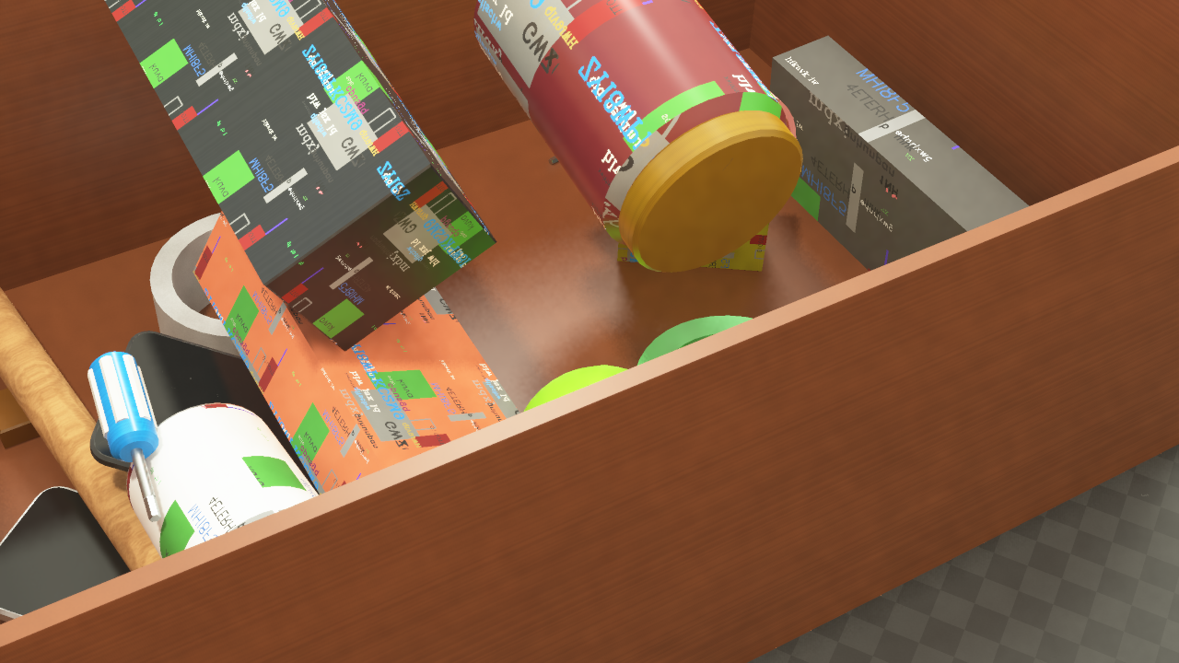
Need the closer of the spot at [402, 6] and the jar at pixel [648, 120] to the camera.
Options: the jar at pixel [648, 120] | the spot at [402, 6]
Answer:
the jar at pixel [648, 120]
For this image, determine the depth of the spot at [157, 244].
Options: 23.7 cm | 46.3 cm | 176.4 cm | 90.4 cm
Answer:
90.4 cm
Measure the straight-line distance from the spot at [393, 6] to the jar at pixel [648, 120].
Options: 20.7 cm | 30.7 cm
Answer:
30.7 cm
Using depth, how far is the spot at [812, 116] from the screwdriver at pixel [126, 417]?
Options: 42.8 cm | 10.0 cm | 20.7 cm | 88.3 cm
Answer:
42.8 cm
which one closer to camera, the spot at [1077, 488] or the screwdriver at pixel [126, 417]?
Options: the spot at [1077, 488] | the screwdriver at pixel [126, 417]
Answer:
the screwdriver at pixel [126, 417]
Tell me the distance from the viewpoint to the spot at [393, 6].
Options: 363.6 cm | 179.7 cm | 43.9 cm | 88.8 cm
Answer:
88.8 cm
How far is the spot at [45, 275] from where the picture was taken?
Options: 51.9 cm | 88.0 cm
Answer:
88.0 cm
